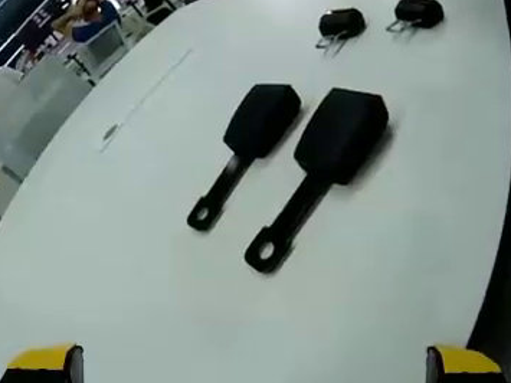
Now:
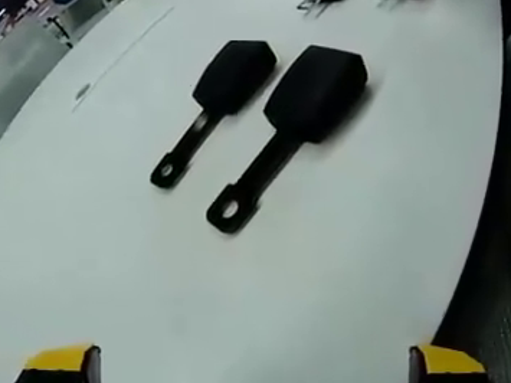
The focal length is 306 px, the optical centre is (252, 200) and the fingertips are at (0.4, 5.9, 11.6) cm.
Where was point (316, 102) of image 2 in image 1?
[342, 145]
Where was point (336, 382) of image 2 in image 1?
out of view
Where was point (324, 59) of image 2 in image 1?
[347, 102]
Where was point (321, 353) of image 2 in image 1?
[354, 381]
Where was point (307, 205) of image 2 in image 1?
[338, 244]
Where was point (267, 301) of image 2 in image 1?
[303, 337]
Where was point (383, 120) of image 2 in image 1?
[405, 159]
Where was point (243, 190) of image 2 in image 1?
[278, 232]
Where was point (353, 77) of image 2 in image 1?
[375, 118]
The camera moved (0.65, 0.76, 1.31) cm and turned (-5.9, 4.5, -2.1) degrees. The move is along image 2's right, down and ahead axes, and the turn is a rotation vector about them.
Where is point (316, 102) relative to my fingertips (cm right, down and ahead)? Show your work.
In image 1: (342, 145)
Lens distortion: too large to triangulate
Estimated depth ~ 19.0 cm
Right of the camera ~ 4.2 cm
Down from the camera ~ -6.4 cm
Offset = (right, down, depth) - fingertips = (4.2, -6.4, 19.0) - (0.4, 5.9, 11.6) = (3.8, -12.3, 7.4) cm
Would closing now pinch that exact spot? no
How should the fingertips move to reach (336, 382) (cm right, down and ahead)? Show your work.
In image 1: out of view, so can't triangulate
Estimated depth ~ 13.0 cm
Right of the camera ~ 4.2 cm
Down from the camera ~ 9.1 cm
Offset = (right, down, depth) - fingertips = (4.2, 9.1, 13.0) - (0.4, 5.9, 11.6) = (3.8, 3.2, 1.4) cm
Would closing now pinch that exact spot? no
